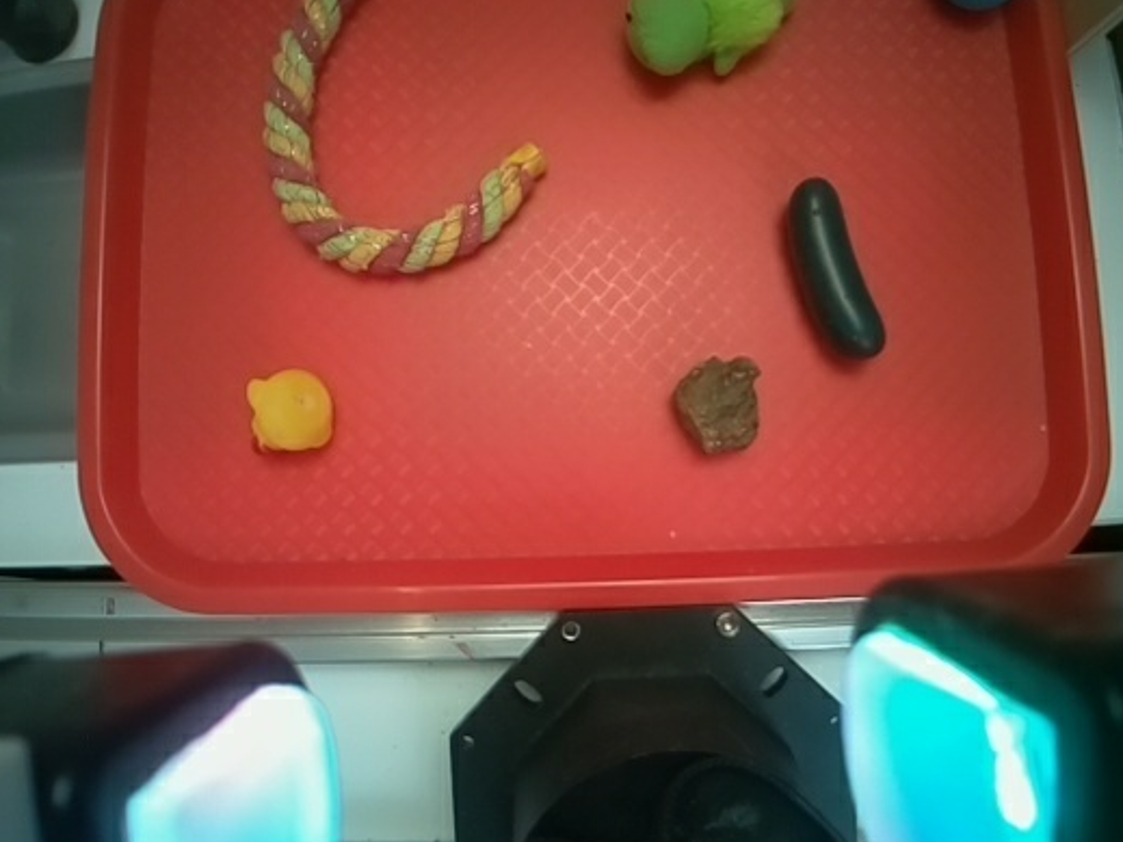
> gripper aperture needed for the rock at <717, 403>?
3.0 cm.
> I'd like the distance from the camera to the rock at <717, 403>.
25.1 cm.
